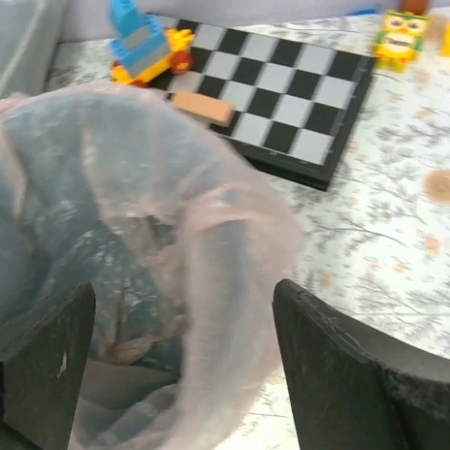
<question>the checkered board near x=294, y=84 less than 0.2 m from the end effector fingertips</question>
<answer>no</answer>
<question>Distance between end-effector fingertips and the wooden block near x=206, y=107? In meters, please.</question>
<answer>about 0.394 m</answer>
